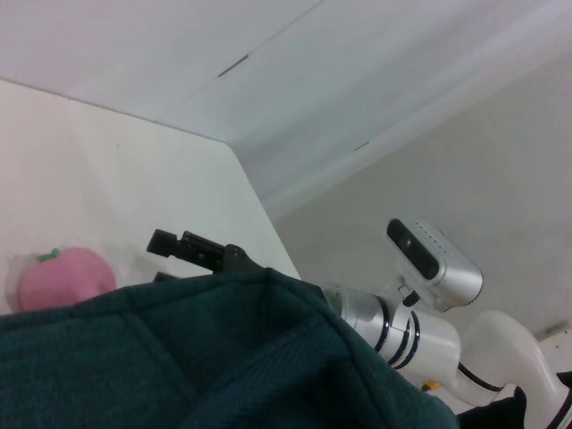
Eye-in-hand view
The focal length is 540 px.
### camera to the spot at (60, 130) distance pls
about 49.7 cm

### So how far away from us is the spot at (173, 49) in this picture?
about 53.7 cm

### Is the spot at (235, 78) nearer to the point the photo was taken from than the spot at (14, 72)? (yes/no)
no

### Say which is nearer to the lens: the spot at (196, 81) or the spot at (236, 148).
the spot at (196, 81)

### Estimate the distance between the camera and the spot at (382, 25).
about 70.0 cm

